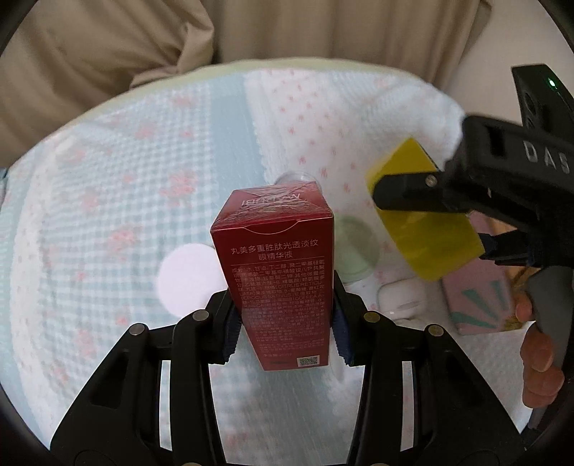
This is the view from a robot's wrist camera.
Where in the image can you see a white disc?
(183, 280)

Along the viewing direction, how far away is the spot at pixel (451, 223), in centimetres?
9.1 cm

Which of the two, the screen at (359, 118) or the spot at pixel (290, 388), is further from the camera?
not in this picture

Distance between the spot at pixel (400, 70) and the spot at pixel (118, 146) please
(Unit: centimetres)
80.1 cm

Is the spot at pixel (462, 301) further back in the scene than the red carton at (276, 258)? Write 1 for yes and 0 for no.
1

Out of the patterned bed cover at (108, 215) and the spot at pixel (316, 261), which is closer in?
the spot at pixel (316, 261)

